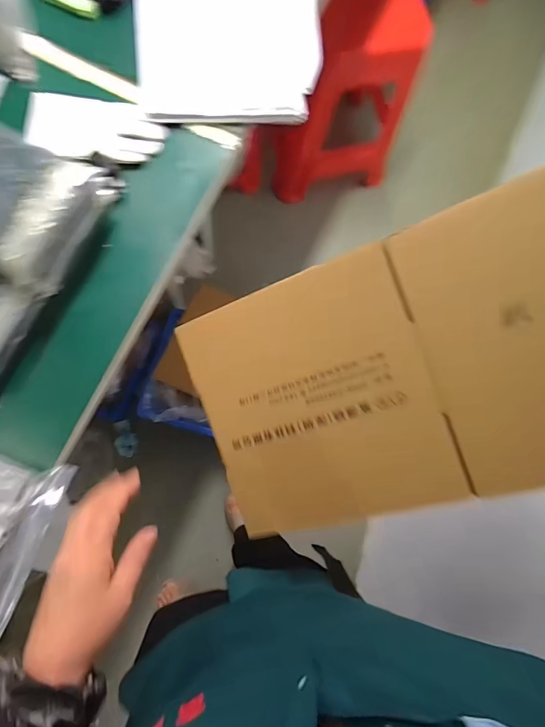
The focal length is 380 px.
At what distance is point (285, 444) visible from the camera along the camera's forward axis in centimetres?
44.0

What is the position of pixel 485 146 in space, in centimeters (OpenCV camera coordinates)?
(76.5, -77.9, 143.4)

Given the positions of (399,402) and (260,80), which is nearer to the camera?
(399,402)

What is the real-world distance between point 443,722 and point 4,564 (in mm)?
443

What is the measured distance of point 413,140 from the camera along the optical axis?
1.588 meters

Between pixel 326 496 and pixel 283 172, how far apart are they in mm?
1185

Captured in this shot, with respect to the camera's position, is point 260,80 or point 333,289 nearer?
point 333,289

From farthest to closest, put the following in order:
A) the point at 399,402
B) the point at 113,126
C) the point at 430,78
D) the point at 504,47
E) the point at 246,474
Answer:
1. the point at 430,78
2. the point at 504,47
3. the point at 113,126
4. the point at 246,474
5. the point at 399,402

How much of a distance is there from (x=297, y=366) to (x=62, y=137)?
43.8 centimetres

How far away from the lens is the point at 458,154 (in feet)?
4.818

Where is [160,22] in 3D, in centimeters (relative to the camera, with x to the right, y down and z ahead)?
(-16.2, -48.7, 55.0)

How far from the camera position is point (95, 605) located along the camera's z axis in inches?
10.49

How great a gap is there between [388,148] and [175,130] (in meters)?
1.073

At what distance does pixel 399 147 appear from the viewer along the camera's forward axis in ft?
5.373

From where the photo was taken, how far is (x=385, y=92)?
1.172 metres

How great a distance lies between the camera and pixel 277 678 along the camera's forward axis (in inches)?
8.91

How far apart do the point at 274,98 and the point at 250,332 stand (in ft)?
1.222

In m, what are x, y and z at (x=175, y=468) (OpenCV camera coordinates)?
(-0.312, 0.335, 1.205)

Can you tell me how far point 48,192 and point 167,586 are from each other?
1.059 m

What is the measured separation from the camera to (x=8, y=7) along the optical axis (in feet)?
1.638

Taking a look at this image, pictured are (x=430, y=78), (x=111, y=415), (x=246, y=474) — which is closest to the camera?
(x=246, y=474)

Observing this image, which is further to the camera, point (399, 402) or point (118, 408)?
point (118, 408)

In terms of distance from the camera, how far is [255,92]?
0.569 meters
